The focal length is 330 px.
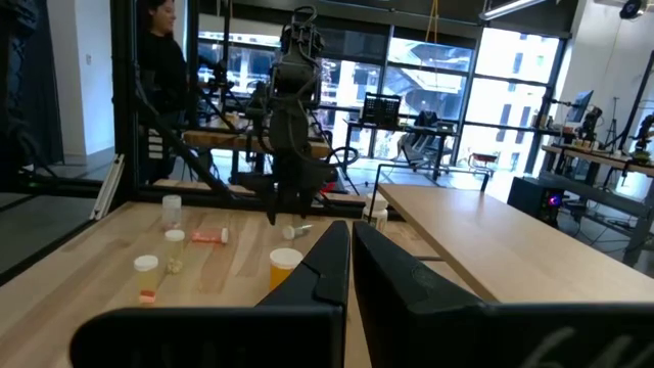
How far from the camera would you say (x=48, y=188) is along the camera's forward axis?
713 mm

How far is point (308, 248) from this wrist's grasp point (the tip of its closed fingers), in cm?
51.5

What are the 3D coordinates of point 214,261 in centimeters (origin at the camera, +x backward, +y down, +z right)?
(-52.9, 12.9, -17.7)

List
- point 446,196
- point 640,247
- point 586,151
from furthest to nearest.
1. point 586,151
2. point 640,247
3. point 446,196

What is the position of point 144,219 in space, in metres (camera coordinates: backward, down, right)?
(-0.653, 0.077, -0.357)

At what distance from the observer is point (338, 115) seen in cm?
439.1

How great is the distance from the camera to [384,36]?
4.292m

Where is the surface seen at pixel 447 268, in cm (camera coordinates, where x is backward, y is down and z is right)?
(-59.5, 15.8, 22.0)

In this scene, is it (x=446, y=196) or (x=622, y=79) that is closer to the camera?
(x=446, y=196)

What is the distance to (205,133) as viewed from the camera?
174.7 cm

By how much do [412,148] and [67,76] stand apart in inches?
157.15

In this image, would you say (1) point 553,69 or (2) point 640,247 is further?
(1) point 553,69

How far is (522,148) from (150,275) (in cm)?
511.0

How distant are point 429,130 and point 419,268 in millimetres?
4422

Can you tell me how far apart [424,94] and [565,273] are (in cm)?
447.1

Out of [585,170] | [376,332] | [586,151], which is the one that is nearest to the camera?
[376,332]

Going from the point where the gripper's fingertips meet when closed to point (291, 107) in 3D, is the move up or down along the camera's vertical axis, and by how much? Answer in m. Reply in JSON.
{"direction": "up", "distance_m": 0.123}

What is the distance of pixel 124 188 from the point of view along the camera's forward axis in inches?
28.10

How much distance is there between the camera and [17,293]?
0.400 metres

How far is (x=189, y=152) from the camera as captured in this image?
72.0 cm

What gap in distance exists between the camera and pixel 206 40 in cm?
350.2

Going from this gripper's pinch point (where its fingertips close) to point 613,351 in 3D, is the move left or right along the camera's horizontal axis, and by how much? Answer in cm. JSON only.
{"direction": "right", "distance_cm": 2.0}

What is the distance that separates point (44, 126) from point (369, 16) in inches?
150.08

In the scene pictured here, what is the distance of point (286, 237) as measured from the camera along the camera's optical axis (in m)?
0.644

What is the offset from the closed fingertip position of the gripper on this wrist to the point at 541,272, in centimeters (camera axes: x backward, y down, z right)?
(-19.4, 6.6, 18.9)

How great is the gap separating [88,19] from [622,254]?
5.454 m
